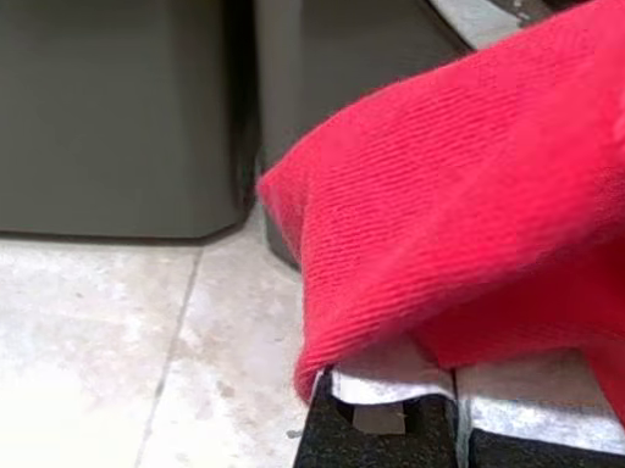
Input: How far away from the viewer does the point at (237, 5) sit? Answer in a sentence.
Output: Along the camera's viewing axis, the point at (237, 5) is 673 millimetres out.
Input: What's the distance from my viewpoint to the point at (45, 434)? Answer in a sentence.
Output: From where the picture was taken, the point at (45, 434) is about 762 millimetres away.
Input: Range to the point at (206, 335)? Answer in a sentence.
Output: From where the picture was taken, the point at (206, 335) is about 830 millimetres away.
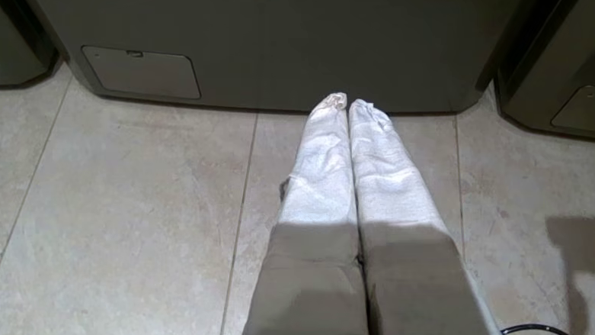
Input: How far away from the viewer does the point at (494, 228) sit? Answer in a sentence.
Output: Along the camera's viewing axis, the point at (494, 228) is 751 millimetres out.
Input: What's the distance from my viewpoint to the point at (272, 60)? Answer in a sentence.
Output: From where the picture was taken, the point at (272, 60) is about 696 millimetres away.
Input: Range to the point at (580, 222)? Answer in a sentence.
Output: From where the picture was taken, the point at (580, 222) is about 757 millimetres away.
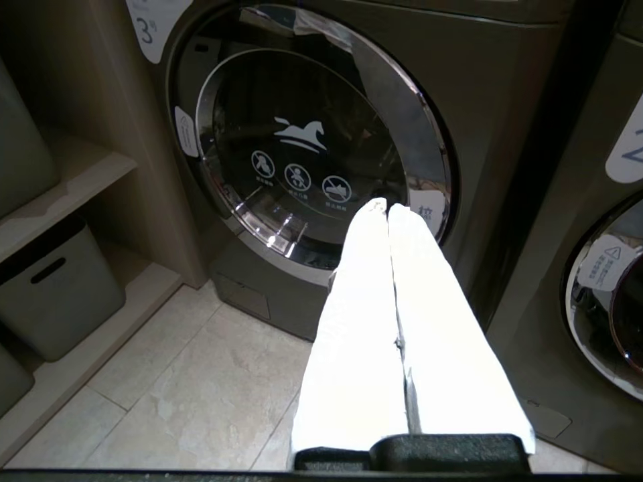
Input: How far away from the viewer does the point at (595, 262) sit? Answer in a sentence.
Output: Along the camera's viewing axis, the point at (595, 262) is 608 millimetres out.
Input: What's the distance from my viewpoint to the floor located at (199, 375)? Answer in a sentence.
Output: From where the picture was taken, the floor located at (199, 375) is about 1143 millimetres away.
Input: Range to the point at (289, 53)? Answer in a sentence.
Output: From where the picture was taken, the point at (289, 53) is about 634 millimetres away.
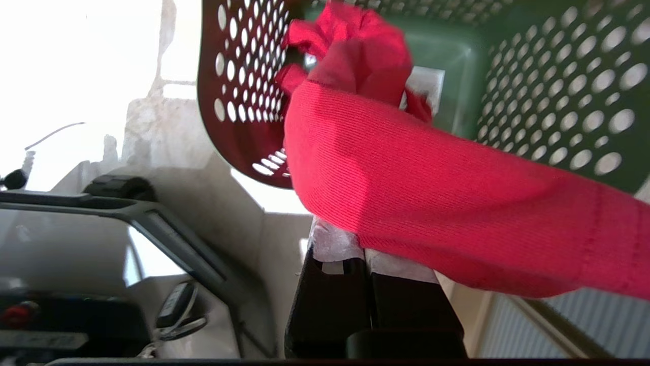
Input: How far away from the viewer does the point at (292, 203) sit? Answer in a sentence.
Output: Along the camera's viewing axis, the point at (292, 203) is 591 millimetres out.
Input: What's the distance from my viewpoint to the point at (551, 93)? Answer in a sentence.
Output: From where the picture was taken, the point at (551, 93) is about 374 millimetres away.
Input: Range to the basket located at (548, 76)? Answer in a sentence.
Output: From where the picture was taken, the basket located at (548, 76) is about 379 millimetres away.
